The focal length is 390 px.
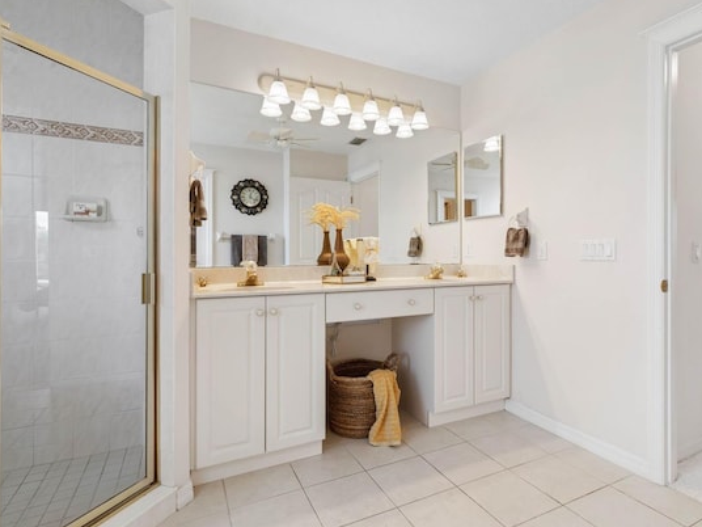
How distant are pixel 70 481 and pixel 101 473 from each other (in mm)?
116

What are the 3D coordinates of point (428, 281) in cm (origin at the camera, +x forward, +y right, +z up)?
(244, 49, -11)

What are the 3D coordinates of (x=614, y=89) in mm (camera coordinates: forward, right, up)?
(1907, 1336, 876)

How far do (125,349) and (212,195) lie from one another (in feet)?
2.99

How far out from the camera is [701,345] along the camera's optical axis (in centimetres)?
198

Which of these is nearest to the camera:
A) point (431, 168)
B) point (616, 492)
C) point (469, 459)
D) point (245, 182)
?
point (616, 492)

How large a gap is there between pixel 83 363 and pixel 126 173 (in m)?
0.98

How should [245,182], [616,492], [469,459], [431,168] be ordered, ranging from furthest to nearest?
[431,168] > [245,182] > [469,459] > [616,492]

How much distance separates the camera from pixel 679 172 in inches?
73.0

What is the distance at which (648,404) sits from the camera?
5.80 ft

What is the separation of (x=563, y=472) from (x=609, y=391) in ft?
1.57

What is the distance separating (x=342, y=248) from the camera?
2.57 meters

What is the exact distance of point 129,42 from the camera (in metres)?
2.19

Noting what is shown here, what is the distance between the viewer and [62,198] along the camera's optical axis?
196 cm

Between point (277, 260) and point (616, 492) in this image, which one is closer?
point (616, 492)

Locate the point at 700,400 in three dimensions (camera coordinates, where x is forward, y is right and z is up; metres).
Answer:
(1.98, 1.84, -0.72)

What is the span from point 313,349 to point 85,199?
1.34 metres

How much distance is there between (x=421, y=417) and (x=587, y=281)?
50.2 inches

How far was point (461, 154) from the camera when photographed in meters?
2.98

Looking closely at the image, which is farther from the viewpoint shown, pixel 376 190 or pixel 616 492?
pixel 376 190

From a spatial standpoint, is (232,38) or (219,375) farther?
(232,38)

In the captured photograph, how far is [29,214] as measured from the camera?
1860mm

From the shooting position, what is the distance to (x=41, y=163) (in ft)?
6.28
